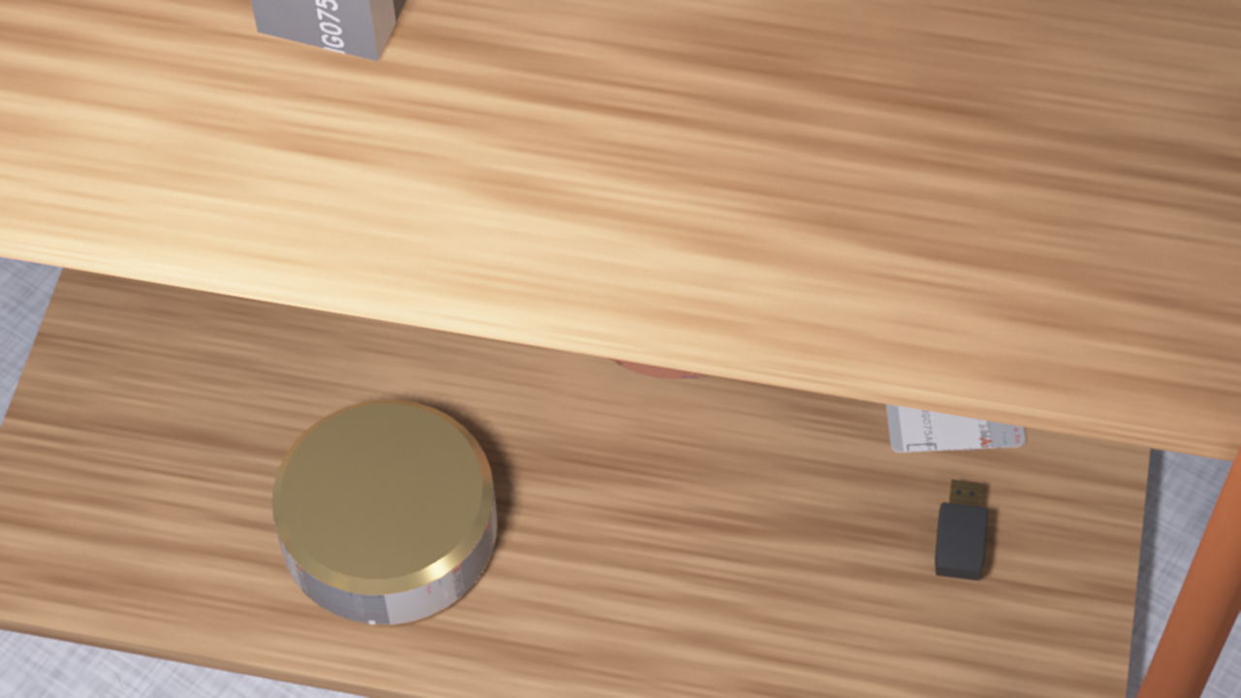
Judging by eye, the can at pixel (385, 512) is 37 in from the camera.
The camera is separated from the USB stick at pixel (961, 532) by 38 in.
The camera sees the point at (375, 166) at a depth of 28 in.
In this image, the depth of the point at (882, 405) is roughly 39 in.
